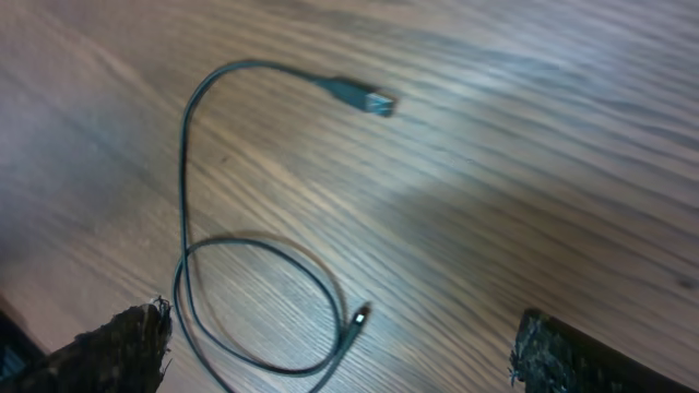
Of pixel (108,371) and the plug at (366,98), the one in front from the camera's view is pixel (108,371).
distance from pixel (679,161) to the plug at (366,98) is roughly 15 centimetres
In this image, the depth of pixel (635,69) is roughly 16 centimetres.
